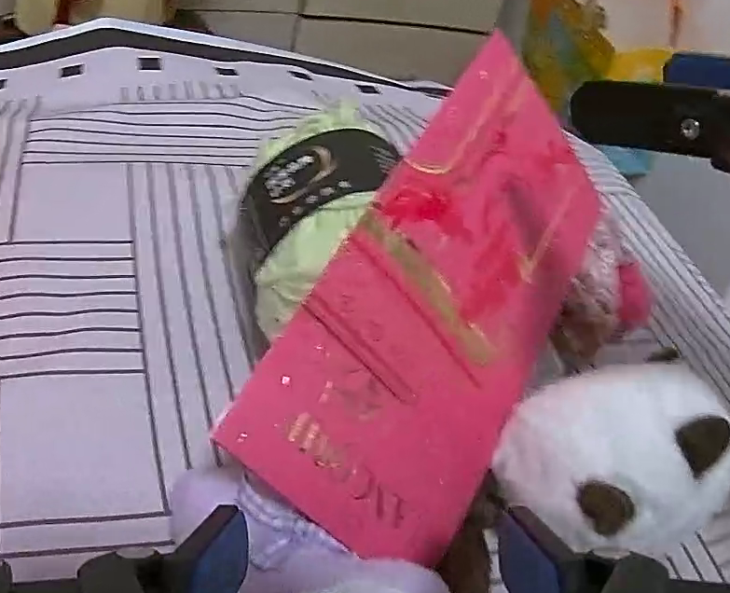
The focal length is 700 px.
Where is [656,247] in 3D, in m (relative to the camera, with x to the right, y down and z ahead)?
(0.185, -0.034, 0.415)

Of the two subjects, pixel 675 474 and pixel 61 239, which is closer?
pixel 675 474

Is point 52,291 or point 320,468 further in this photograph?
point 52,291

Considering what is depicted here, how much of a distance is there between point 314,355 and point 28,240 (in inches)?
6.89

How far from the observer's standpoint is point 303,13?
99.4 cm

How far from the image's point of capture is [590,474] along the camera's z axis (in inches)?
7.45

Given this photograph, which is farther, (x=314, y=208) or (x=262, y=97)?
(x=262, y=97)

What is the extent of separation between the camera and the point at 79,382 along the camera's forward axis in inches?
9.11

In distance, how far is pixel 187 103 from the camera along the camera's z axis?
1.282 ft

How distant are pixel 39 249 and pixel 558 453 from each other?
22.2 centimetres

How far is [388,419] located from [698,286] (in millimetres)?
290

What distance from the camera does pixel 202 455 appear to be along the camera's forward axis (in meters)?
0.223

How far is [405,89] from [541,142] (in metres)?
0.288

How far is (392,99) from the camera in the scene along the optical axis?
489 millimetres

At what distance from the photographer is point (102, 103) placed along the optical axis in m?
0.391

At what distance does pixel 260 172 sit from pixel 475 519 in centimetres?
14.8

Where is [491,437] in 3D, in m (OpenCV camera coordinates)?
(0.040, 0.044, 0.215)

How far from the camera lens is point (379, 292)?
18.7cm

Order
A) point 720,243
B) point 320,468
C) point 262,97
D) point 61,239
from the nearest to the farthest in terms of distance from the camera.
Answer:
point 320,468 → point 61,239 → point 262,97 → point 720,243

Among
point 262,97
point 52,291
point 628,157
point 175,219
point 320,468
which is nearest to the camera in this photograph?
point 320,468

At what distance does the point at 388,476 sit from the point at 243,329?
109 mm

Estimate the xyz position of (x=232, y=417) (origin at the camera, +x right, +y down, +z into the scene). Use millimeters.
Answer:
(-31, 28, 157)

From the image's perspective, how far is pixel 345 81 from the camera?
49.8cm
